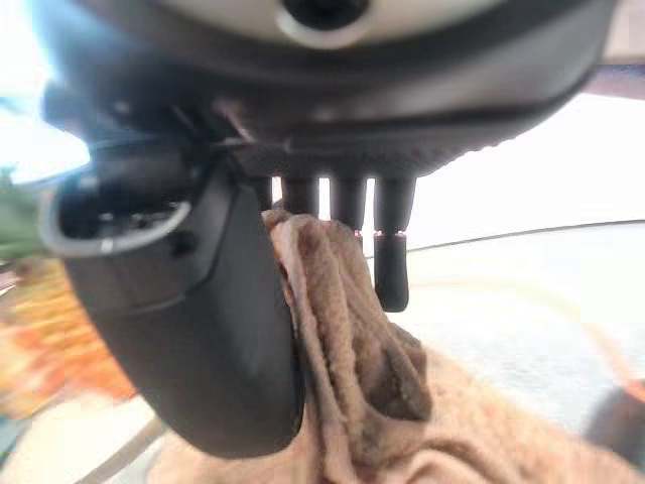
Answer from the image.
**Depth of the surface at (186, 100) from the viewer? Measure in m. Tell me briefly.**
Depth: 0.047 m.

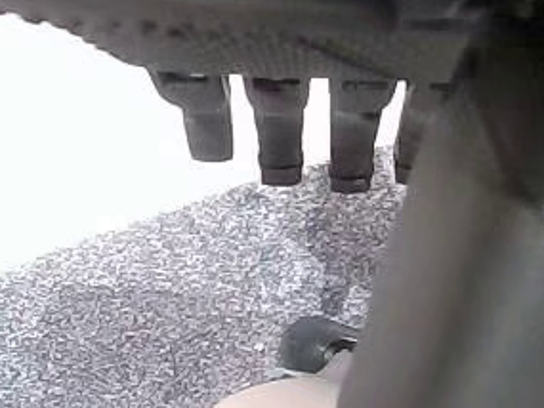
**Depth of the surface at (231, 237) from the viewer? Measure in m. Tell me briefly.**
Depth: 0.510 m.

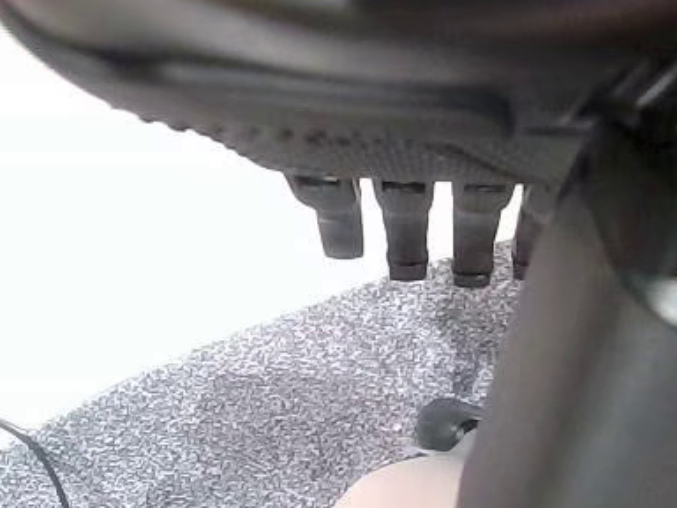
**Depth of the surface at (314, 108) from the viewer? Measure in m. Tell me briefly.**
Depth: 0.064 m.

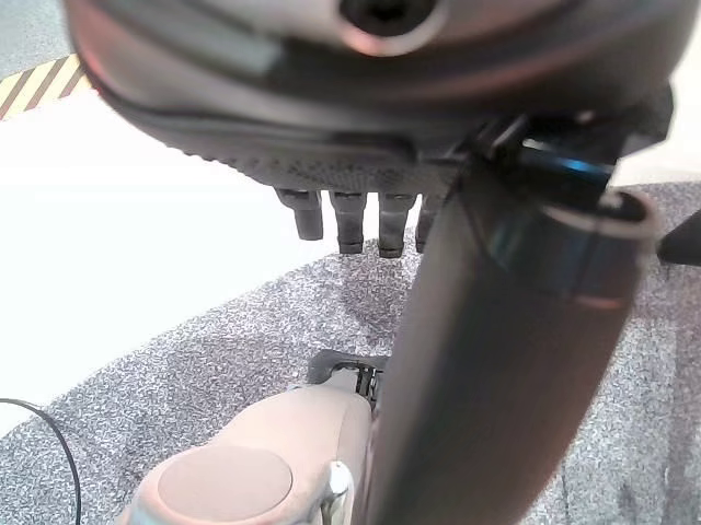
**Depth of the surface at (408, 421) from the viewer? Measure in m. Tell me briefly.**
Depth: 0.068 m.

